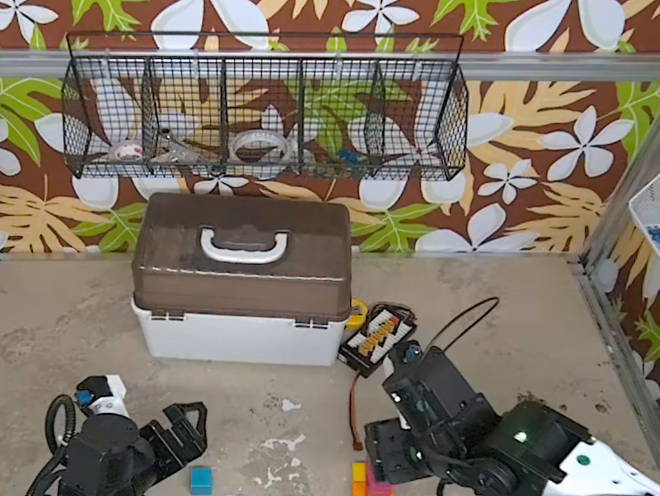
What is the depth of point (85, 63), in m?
0.923
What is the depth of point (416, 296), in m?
1.184
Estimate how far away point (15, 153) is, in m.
1.090
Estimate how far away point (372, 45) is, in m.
0.940
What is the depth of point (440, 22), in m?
0.918
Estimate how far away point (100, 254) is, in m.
1.266
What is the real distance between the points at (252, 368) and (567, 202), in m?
0.650
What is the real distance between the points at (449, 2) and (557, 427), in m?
0.633
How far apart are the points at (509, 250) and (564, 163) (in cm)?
20.2
